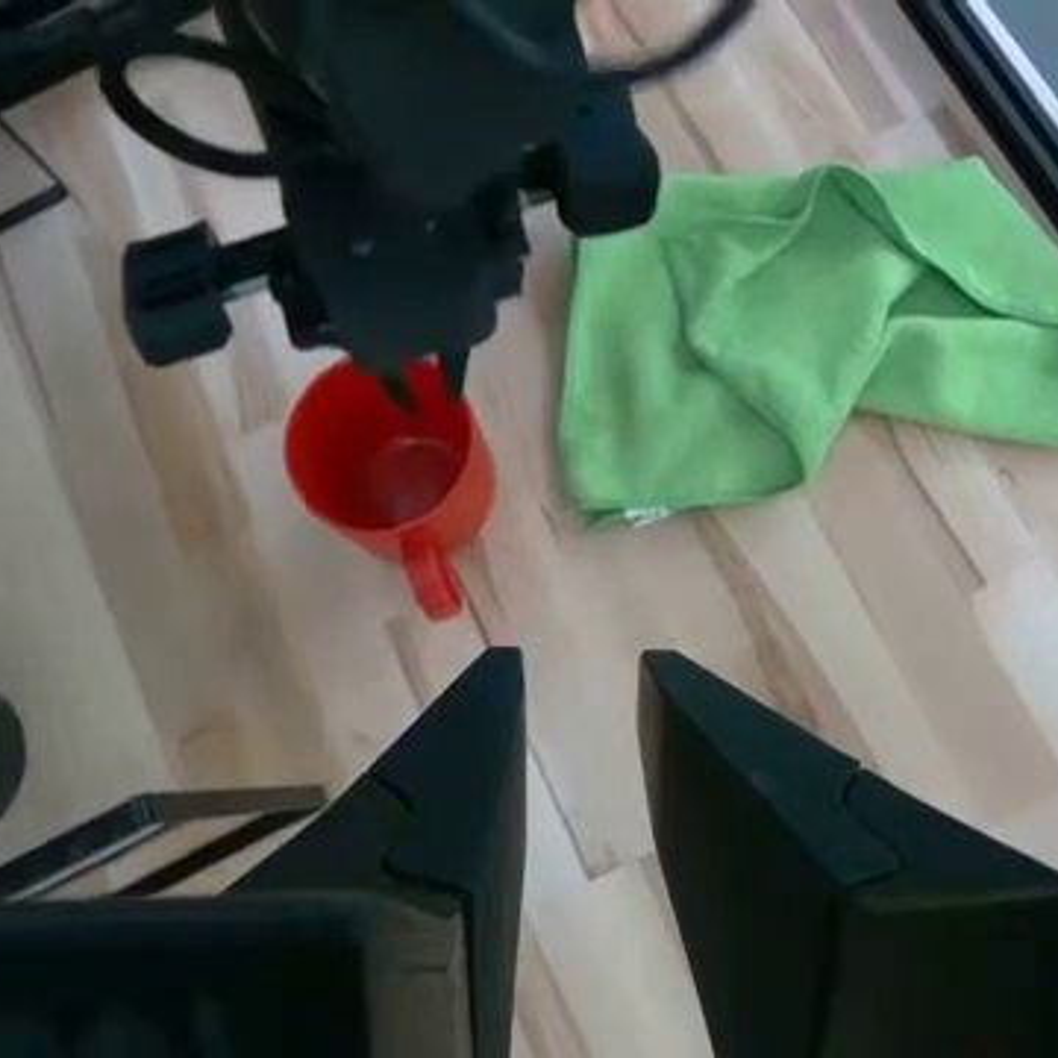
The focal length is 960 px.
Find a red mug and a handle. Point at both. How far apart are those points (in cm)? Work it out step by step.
Red mug: at (389, 465), depth ≈ 50.0 cm
Handle: at (430, 568), depth ≈ 45.3 cm
Difference across the image ≈ 5.8 cm
Depth difference = 50.0 − 45.3 = 4.7 cm
Distance = √(difference across the image² + depth difference²) = √(5.8² + 4.7²) = 7.5 cm
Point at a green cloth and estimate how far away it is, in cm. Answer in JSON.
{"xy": [833, 292], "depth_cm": 47.7}
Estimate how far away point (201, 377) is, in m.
0.540
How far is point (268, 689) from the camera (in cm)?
49.2
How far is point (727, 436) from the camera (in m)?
0.472
